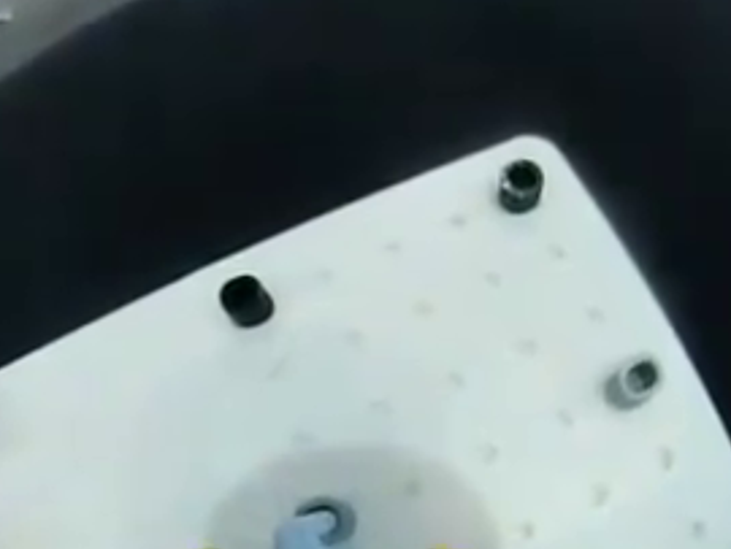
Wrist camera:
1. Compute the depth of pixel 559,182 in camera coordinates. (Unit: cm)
15.8 centimeters
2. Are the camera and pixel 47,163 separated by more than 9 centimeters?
yes
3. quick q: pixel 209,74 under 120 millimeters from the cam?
no
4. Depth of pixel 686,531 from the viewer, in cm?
11.0 centimeters
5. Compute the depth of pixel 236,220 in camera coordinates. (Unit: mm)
172 millimeters
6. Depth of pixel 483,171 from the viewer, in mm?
163 millimeters
